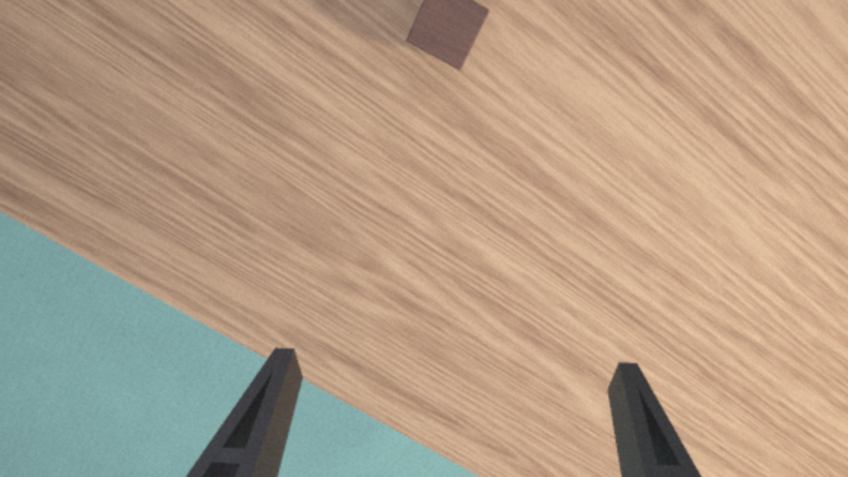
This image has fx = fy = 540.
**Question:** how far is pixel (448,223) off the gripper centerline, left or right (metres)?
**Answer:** left: 0.013 m

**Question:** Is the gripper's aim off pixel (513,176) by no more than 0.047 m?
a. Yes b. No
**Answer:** b

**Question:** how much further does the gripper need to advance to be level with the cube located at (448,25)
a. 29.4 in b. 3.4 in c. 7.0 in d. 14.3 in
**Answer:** c

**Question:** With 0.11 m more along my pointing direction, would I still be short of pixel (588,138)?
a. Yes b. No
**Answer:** a

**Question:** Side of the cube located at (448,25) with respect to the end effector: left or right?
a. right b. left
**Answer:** b

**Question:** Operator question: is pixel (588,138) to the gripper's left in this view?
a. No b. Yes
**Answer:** a

